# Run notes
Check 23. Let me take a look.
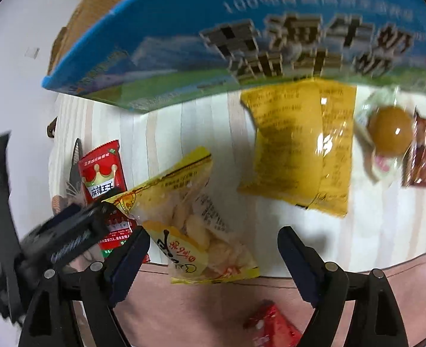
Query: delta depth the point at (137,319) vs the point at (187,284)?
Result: roughly 3.3 cm
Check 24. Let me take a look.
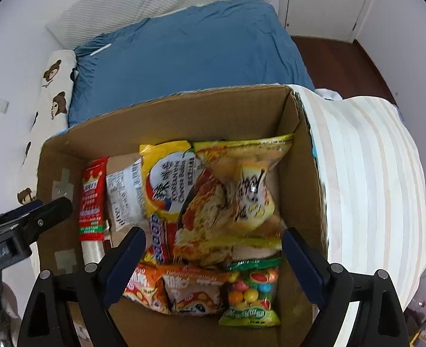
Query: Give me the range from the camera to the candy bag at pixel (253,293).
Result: roughly 17.2 cm
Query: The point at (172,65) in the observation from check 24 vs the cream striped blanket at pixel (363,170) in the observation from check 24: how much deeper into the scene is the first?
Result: roughly 56.5 cm
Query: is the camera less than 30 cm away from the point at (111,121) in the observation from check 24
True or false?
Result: true
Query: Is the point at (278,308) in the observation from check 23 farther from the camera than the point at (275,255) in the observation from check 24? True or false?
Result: false
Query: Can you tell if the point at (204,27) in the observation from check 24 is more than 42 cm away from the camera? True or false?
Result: true
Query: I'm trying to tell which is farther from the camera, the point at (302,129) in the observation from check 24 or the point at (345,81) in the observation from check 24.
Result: the point at (345,81) in the observation from check 24
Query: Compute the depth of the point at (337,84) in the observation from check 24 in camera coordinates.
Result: roughly 108.3 cm
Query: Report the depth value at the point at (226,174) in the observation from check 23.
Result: roughly 14.6 cm
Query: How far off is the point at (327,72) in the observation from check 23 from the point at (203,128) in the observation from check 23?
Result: roughly 11.5 cm
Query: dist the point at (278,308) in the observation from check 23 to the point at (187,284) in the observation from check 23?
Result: roughly 9.5 cm
